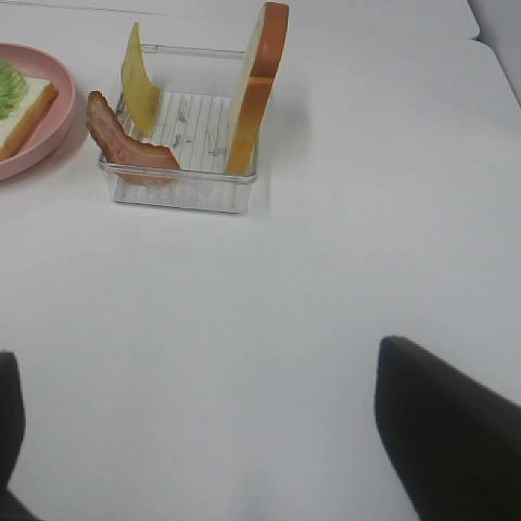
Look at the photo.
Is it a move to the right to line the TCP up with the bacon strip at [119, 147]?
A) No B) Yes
A)
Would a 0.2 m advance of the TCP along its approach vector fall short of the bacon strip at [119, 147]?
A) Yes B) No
A)
